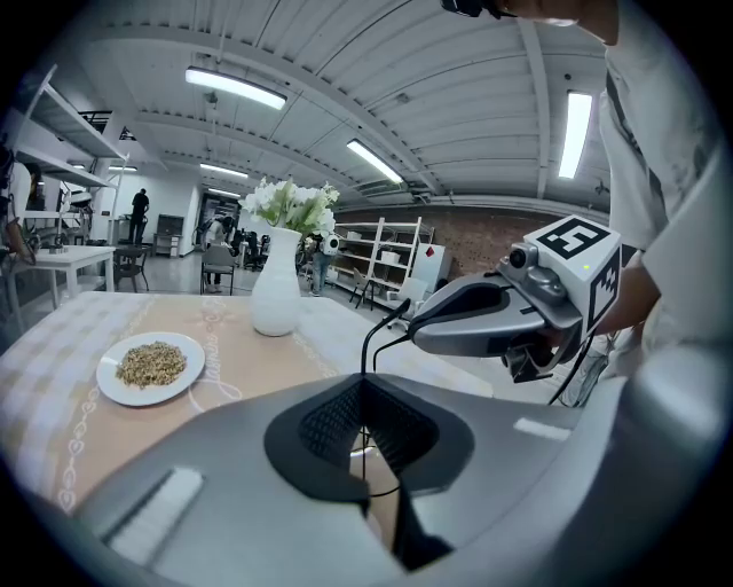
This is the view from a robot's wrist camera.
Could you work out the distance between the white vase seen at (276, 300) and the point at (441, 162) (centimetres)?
It comes to 333.6 cm.
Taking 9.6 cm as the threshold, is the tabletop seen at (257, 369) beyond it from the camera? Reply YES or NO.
YES
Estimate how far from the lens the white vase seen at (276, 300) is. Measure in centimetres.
Its depth is about 29.4 cm.
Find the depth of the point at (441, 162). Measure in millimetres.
Depth: 2348 mm.
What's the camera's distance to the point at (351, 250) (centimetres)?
Depth: 485.9 cm.
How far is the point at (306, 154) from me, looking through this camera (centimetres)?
293.6 cm or so.
